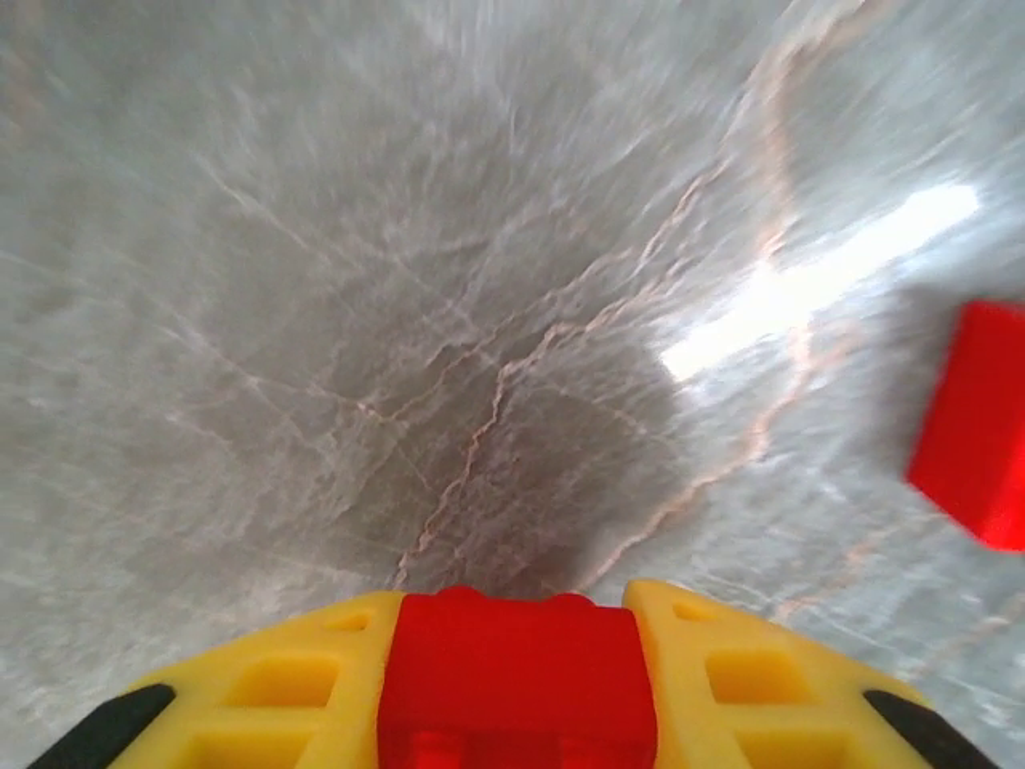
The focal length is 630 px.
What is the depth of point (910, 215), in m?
0.089
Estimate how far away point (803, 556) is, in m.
0.110
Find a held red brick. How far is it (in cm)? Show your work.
Location: (521, 681)
Opposite edges: (385, 678), (647, 678)
Apparent span = 647 - 385 = 262 px
Actual span ≈ 2.8 cm
Depth = focal length · actual span / apparent span = 630 · 2.8 / 262 = 6.7 cm
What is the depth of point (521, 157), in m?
0.086
